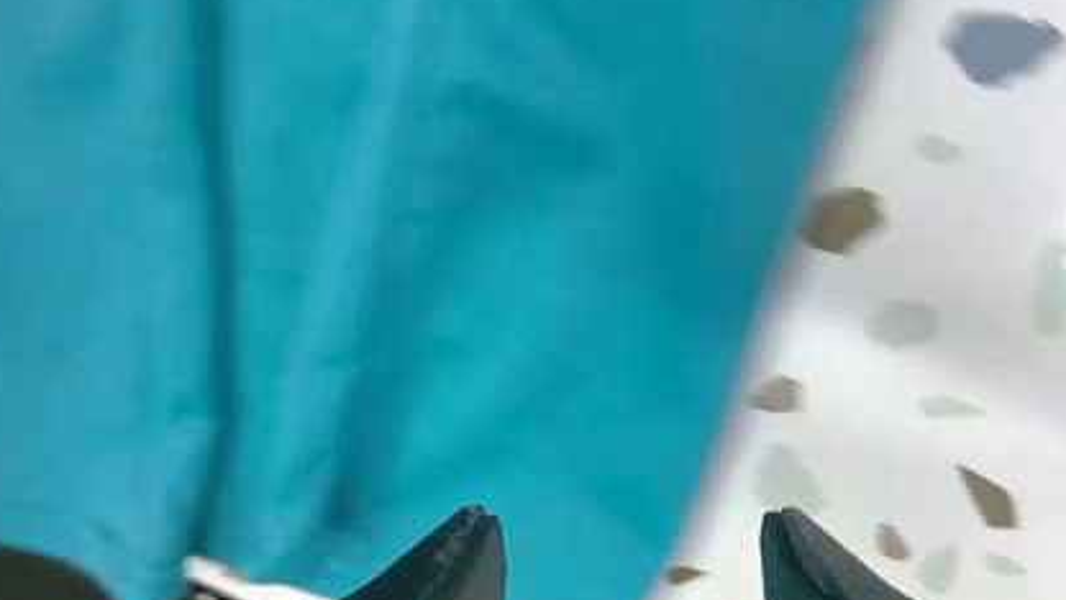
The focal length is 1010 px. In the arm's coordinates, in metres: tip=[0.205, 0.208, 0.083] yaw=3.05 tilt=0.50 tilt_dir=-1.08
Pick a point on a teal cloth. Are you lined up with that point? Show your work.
Teal cloth: at (347, 134)
Where the gripper would land: (735, 338)
Offset right in the picture ≈ -0.086 m
Offset up in the picture ≈ 0.039 m
Picture right, in the arm's axes = (cos(yaw), sin(yaw)) = (cos(3.05), sin(3.05)) = (-0.996, 0.091)
Picture up, in the arm's axes = (-sin(yaw), cos(yaw)) = (-0.091, -0.996)
Move = offset right × picture right + offset up × picture up = -0.086 × (-0.996, 0.091) + 0.039 × (-0.091, -0.996) = (0.082, -0.047) m
New position = tip + move = (0.205, 0.208) + (0.082, -0.047) = (0.287, 0.161) m
Distance to move = √(0.082² + (-0.047)²) = 0.095 m
Lined up (within 0.02 m)? 0.095 ≥ 0.02, so no
